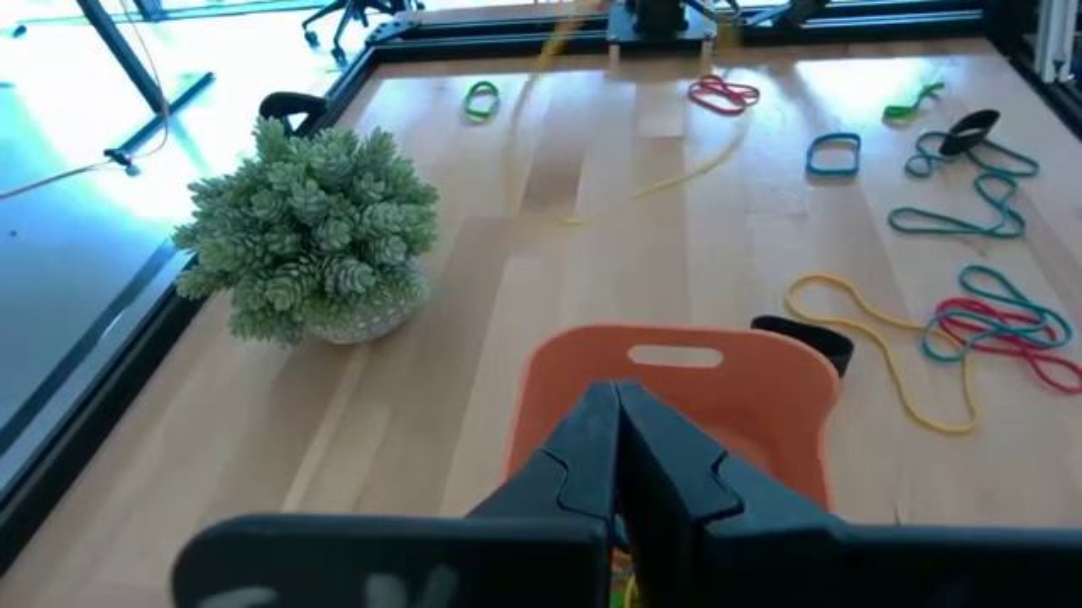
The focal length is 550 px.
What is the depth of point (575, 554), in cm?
3.5
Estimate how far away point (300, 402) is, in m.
0.363
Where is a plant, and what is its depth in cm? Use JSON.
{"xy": [310, 230], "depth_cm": 30.8}
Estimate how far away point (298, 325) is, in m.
0.330
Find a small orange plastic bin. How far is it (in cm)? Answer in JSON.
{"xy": [756, 399], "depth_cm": 28.9}
